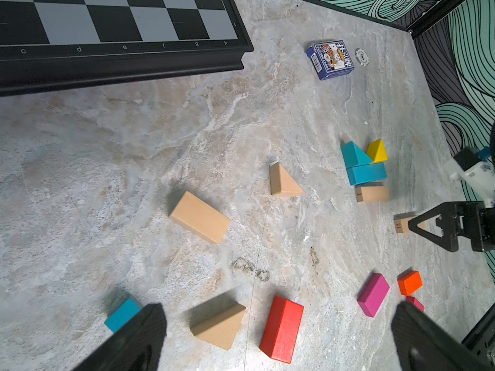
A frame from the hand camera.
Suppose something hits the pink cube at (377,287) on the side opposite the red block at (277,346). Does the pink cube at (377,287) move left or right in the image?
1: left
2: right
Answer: 1: left
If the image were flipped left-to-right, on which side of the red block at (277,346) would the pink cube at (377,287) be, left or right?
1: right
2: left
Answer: 2: left
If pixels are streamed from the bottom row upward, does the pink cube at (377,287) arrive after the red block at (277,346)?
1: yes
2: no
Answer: 1: yes
